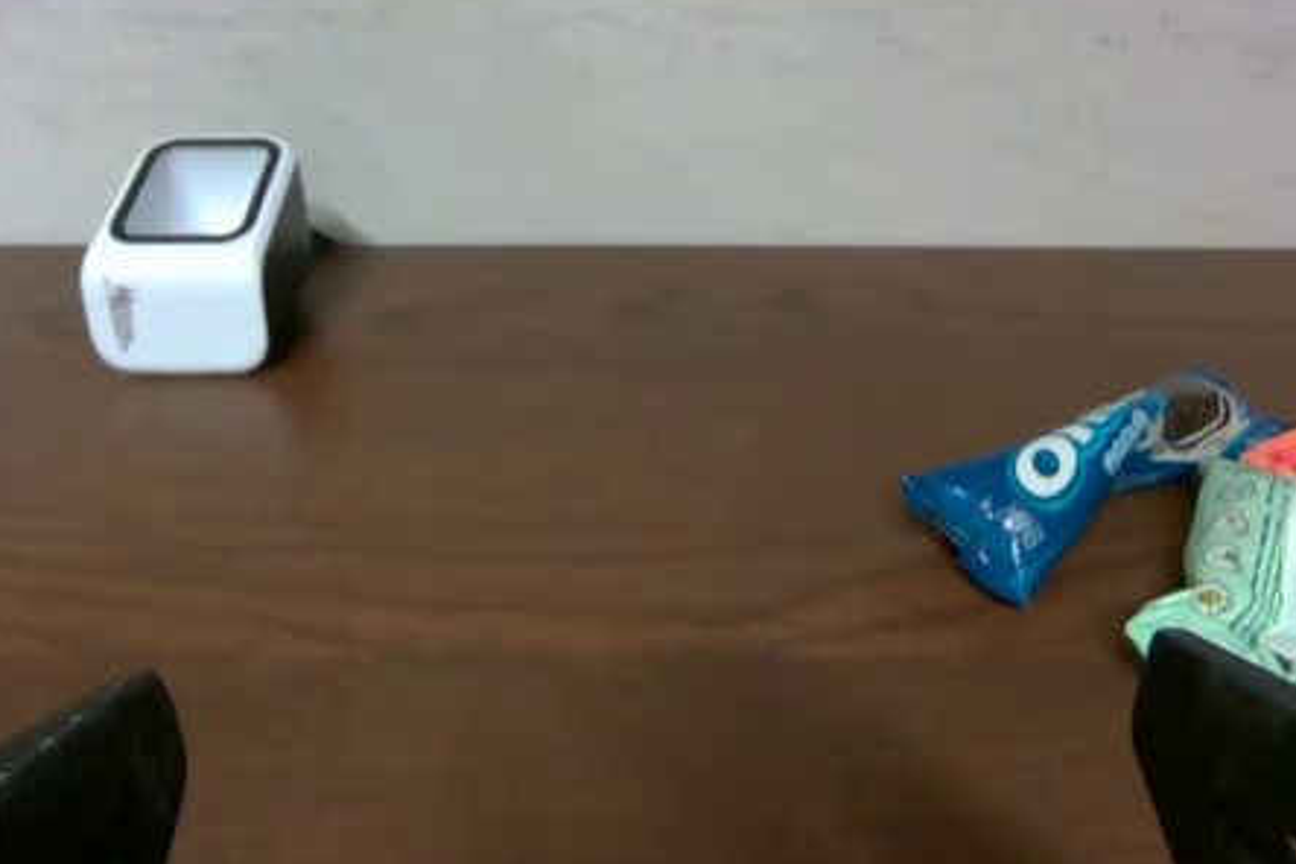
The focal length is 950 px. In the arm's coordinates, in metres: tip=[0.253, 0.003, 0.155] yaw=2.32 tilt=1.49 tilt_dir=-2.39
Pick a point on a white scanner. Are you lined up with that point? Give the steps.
White scanner: at (188, 249)
Where the gripper would land if lowered straight down: below the image
Error right in the image ~ -0.215 m
Error up in the image ~ 0.361 m
Image right, in the arm's axes = (cos(yaw), sin(yaw)) = (cos(2.32), sin(2.32)) = (-0.681, 0.732)
Image up, in the arm's axes = (-sin(yaw), cos(yaw)) = (-0.732, -0.681)
Move = error right * image right + error up * image up = -0.215 * (-0.681, 0.732) + 0.361 * (-0.732, -0.681) = (-0.118, -0.403) m
New position = tip + move = (0.253, 0.003) + (-0.118, -0.403) = (0.135, -0.400) m
Length of the move = sqrt((-0.118)**2 + (-0.403)**2) = 0.420 m
Lined up (within 0.02 m)? 0.420 >= 0.02, so no
